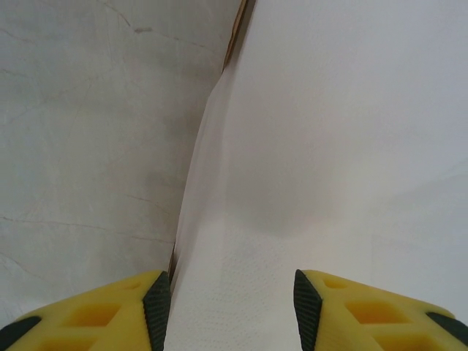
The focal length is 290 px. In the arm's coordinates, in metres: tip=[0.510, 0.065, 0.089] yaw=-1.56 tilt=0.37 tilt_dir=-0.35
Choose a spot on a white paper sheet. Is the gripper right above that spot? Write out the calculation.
White paper sheet: pixel (329, 167)
Where the gripper would land: (227, 270)
Error right in the picture ≈ 0.036 m
Error up in the picture ≈ 0.037 m
Picture right, in the arm's axes = (cos(yaw), sin(yaw)) = (cos(-1.56), sin(-1.56)) = (0.011, -1.000)
Picture up, in the arm's axes = (-sin(yaw), cos(yaw)) = (1.000, 0.011)
Move = error right * picture right + error up * picture up = 0.036 * (0.011, -1.000) + 0.037 * (1.000, 0.011) = (0.037, -0.036) m
Goal = tip + move = (0.510, 0.065) + (0.037, -0.036) = (0.547, 0.029) m
Length of the move = sqrt(0.037^2 + (-0.036)^2) = 0.052 m
Lined up (within 0.02 m)? 0.052 >= 0.02, so no
